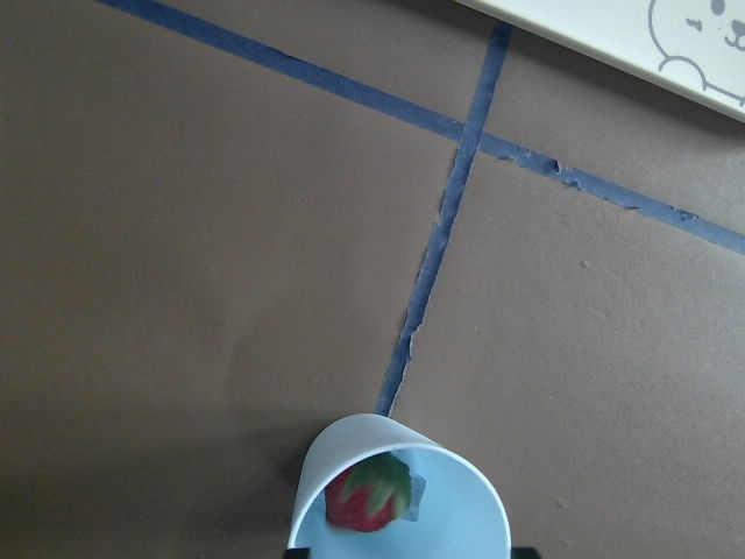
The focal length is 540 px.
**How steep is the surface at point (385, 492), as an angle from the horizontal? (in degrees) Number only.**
15

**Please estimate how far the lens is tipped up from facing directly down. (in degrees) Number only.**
11

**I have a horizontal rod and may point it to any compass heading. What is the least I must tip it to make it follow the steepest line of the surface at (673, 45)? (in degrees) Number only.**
1

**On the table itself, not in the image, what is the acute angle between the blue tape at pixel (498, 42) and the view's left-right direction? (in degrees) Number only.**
72

